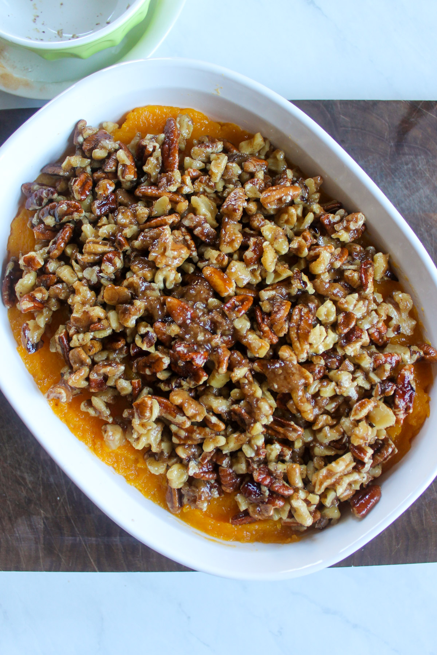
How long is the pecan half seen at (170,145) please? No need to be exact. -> 3 cm
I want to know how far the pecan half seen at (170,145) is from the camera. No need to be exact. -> 37 cm
